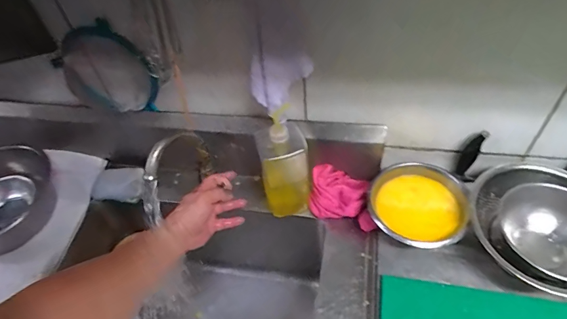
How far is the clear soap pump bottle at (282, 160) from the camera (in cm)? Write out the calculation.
Opposite edges: (276, 109), (295, 214)
Physical size ≈ 19.7 cm
Size in pixels = √((295 − 276)² + (214 − 109)²) = 107 px
Focal length ≈ 370 px
Depth = focal length × physical size / size in pixels = 370 × 19.7 / 107 = 68.1 cm
